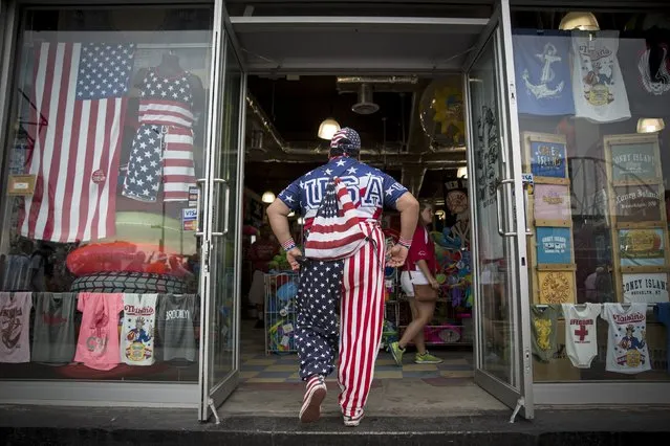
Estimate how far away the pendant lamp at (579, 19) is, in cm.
447.5
